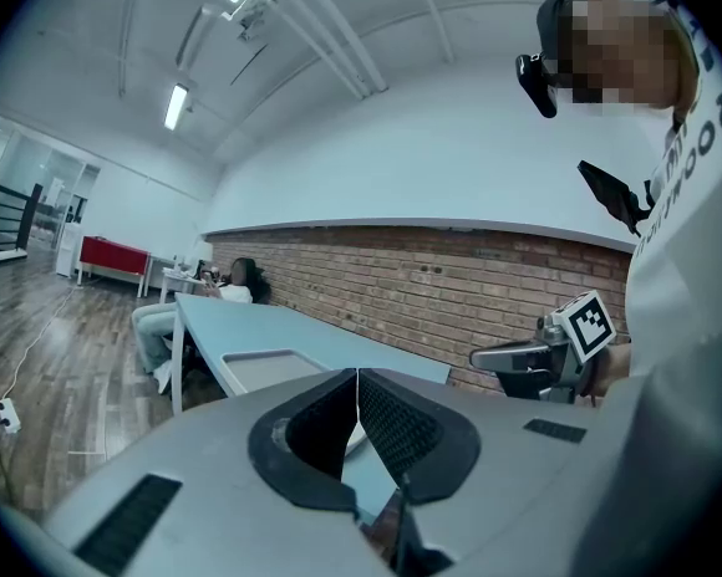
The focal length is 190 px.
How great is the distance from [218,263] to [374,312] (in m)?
2.726

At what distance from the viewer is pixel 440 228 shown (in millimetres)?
963

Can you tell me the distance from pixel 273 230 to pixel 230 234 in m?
1.251

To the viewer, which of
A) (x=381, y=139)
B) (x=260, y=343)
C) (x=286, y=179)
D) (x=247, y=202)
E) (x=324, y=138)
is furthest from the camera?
(x=247, y=202)

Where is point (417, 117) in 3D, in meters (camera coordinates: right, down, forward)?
(0.400, -1.158, 0.973)

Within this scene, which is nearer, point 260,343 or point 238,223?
point 260,343

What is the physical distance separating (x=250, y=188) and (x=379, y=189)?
1961mm

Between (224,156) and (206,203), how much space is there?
3.579ft

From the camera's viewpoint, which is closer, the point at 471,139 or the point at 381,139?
the point at 471,139

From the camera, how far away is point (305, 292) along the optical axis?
138.9cm

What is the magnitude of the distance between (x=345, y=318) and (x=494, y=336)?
0.825 metres

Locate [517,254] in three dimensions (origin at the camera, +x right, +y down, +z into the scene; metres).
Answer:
(0.763, -0.157, 0.763)

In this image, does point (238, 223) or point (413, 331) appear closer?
point (413, 331)

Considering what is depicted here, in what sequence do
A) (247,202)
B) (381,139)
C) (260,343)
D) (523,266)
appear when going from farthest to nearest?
(247,202), (381,139), (523,266), (260,343)

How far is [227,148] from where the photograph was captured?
2.607 metres

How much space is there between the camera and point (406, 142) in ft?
3.258

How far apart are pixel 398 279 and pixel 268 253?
4.549 ft

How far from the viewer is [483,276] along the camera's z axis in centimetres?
83.3

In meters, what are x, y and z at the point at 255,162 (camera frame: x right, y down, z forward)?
(-1.535, -1.846, 2.186)

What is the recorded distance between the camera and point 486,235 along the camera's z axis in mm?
849

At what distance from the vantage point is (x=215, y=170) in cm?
305.6

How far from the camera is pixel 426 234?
3.310 feet

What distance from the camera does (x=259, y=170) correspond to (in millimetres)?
2012
